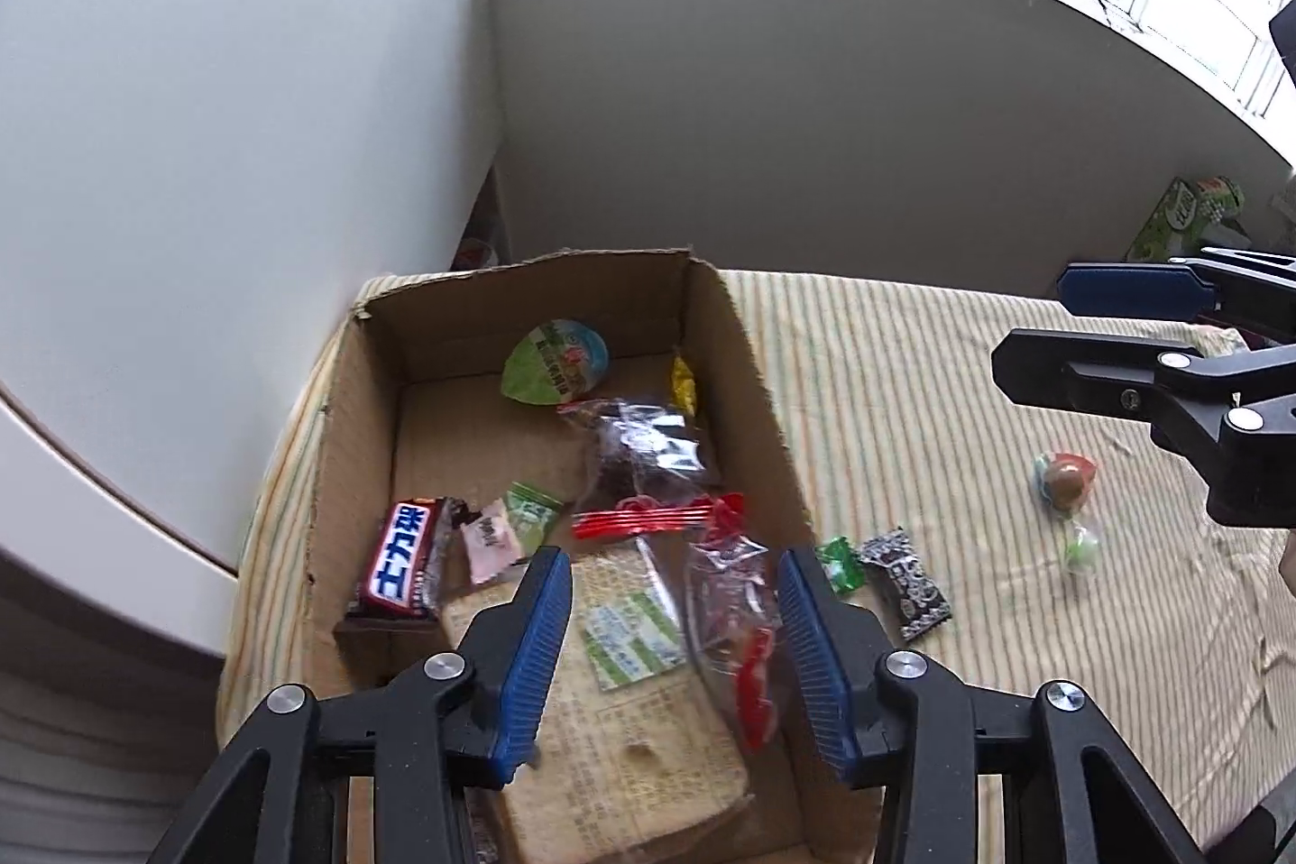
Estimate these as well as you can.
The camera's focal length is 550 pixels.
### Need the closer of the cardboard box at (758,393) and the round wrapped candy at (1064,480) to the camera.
The cardboard box.

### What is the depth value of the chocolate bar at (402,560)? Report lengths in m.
0.178 m.

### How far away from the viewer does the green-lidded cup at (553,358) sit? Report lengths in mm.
249 mm.

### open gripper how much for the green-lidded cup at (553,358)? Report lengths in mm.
48 mm.

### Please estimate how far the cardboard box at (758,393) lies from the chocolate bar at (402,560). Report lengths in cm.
14.4 cm.

